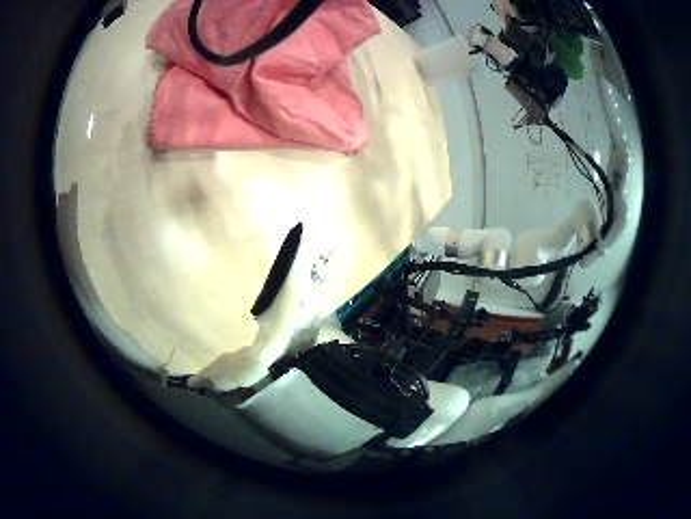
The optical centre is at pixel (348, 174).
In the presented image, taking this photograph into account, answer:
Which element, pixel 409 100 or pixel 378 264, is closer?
pixel 378 264

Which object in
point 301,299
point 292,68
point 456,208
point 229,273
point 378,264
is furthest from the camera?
point 456,208

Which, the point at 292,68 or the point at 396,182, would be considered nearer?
the point at 292,68

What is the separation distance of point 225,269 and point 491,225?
1484mm

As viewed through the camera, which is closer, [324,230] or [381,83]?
[324,230]

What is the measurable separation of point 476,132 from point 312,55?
48.30 inches

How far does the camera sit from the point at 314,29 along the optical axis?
0.114 metres

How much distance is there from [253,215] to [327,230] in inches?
4.45

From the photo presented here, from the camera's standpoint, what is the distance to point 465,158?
100.8 centimetres

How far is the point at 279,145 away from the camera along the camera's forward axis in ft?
0.633

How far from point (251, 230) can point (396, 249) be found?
33.6 centimetres

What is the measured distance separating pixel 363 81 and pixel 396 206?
0.293 meters

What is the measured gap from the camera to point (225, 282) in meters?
0.140

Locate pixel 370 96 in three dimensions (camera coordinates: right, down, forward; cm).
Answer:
(4.8, -17.0, 33.0)

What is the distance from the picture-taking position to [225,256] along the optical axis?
0.146 meters

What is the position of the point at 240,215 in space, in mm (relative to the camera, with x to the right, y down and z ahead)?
(-123, 46, 163)

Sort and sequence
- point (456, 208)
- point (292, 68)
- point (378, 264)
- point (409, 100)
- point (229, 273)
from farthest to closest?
point (456, 208) > point (409, 100) > point (378, 264) > point (229, 273) > point (292, 68)

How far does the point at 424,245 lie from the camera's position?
1.580 feet

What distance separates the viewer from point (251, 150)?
6.88 inches

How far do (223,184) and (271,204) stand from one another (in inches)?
2.41

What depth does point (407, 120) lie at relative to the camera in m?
0.438

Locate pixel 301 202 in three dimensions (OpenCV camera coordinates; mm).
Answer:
(-64, 37, 217)

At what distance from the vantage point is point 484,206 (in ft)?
3.158
